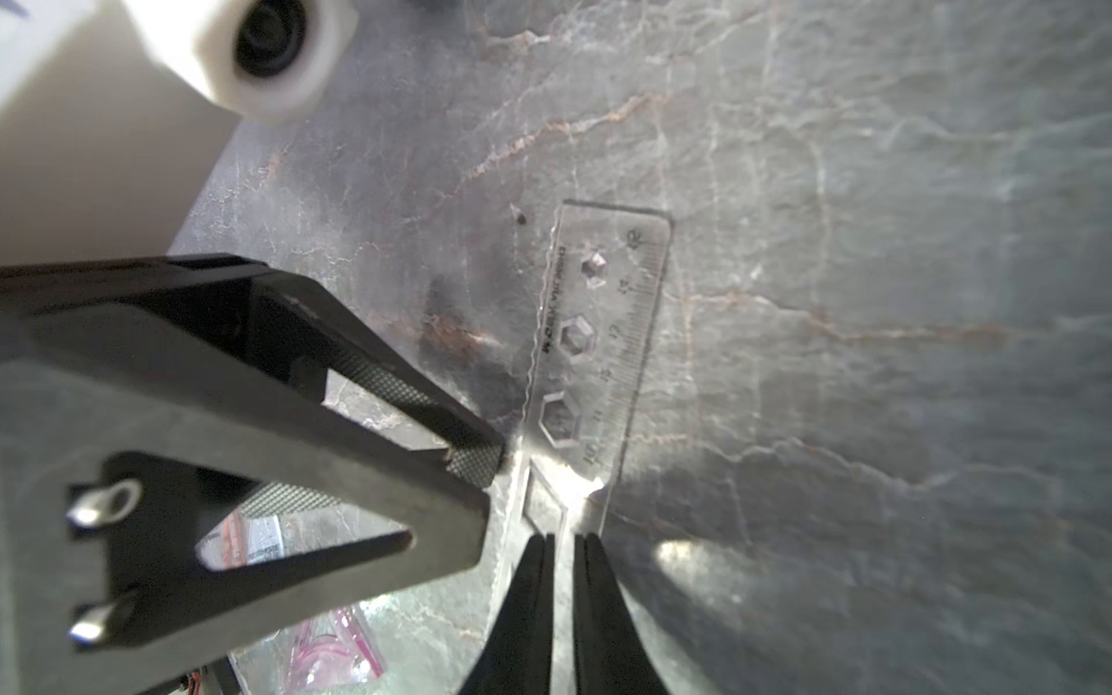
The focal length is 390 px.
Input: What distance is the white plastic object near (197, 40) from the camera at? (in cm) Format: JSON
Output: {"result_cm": 5.9}
